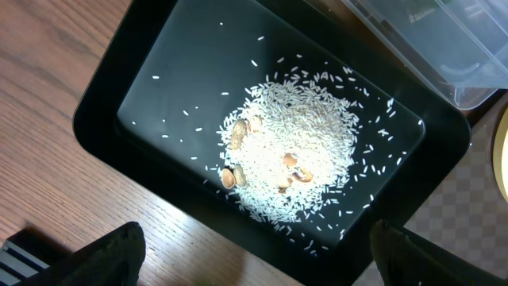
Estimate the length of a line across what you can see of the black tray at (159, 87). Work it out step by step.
Actual size ≈ 27.1 cm
Opposite edges: (118, 28), (414, 212)
Size in the image = sqrt((414 - 118)^2 + (212 - 28)^2) = 349 px
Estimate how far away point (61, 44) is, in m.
0.232
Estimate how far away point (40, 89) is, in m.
0.241
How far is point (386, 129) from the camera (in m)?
0.234
